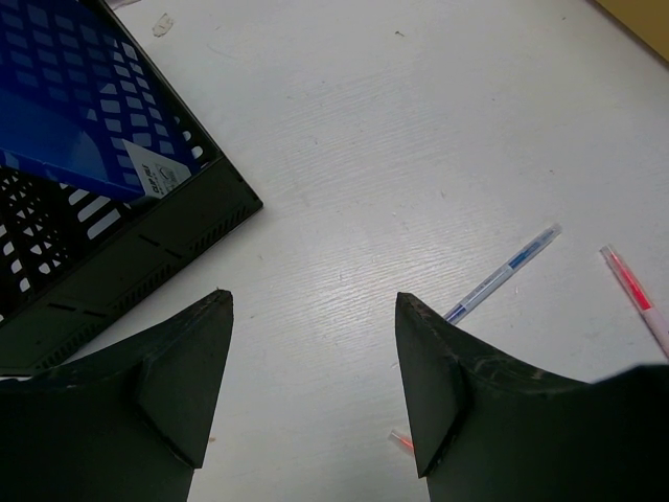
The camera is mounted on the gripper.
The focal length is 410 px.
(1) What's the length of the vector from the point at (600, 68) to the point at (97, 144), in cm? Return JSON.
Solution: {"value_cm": 41.6}
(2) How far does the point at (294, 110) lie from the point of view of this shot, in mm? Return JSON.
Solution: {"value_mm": 400}
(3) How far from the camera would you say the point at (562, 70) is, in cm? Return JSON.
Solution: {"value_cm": 36.3}
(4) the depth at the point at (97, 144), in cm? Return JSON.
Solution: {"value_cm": 28.0}
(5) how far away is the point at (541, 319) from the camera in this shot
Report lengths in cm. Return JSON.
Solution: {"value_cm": 30.9}
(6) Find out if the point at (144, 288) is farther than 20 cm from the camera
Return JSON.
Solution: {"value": true}
